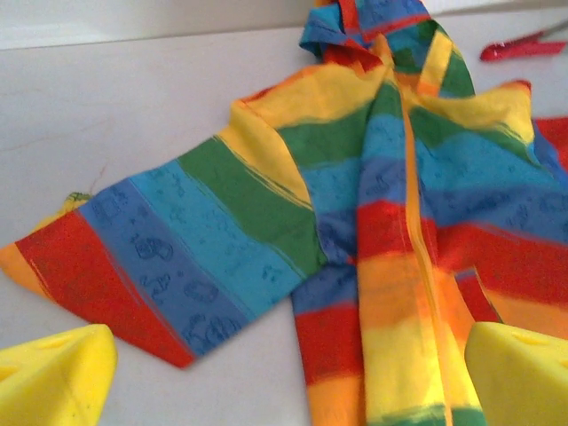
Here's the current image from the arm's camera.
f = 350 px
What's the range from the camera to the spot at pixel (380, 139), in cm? Approximately 35.1 cm.
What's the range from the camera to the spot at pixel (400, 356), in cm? Approximately 23.6 cm.
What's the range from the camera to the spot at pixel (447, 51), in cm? Approximately 41.3 cm.
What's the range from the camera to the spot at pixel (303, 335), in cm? Approximately 27.7 cm.
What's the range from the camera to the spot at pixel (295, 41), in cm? Approximately 50.1 cm.
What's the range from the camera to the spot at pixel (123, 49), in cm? Approximately 47.1 cm.
